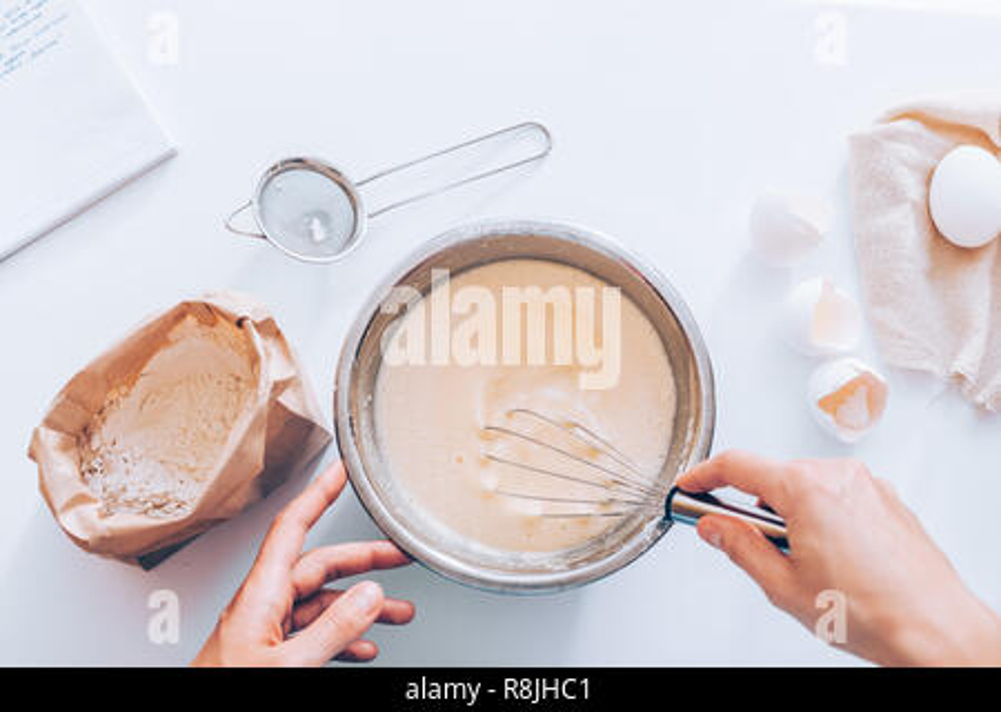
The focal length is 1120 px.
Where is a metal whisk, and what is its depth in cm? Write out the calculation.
Location: (603, 477)
Endpoints: (483, 434), (786, 539)
Span in pixels = √((786 − 483)² + (539 − 434)²) = 321 px
Real span ≈ 19.2 cm
Depth = focal length × real span ÷ span in pixels = 1120 × 19.2 ÷ 321 = 67.0 cm
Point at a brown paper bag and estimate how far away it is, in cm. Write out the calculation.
Location: (236, 470)
Endpoints: (47, 501), (303, 374)
Span in pixels = √((303 − 47)² + (501 − 374)²) = 286 px
Real span ≈ 16.5 cm
Depth = focal length × real span ÷ span in pixels = 1120 × 16.5 ÷ 286 = 64.6 cm
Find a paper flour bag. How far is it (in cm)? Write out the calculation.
Location: (176, 430)
Endpoints: (54, 515), (290, 350)
Span in pixels = √((290 − 54)² + (515 − 350)²) = 288 px
Real span ≈ 17.2 cm
Depth = focal length × real span ÷ span in pixels = 1120 × 17.2 ÷ 288 = 66.9 cm
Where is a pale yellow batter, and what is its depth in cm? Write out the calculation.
Location: (497, 394)
Endpoints: (383, 455), (668, 361)
Span in pixels = √((668 − 383)² + (455 − 361)²) = 300 px
Real span ≈ 17.9 cm
Depth = focal length × real span ÷ span in pixels = 1120 × 17.9 ÷ 300 = 66.8 cm
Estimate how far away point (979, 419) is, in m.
0.74
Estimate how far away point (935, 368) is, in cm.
72.9
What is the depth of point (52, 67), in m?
0.73
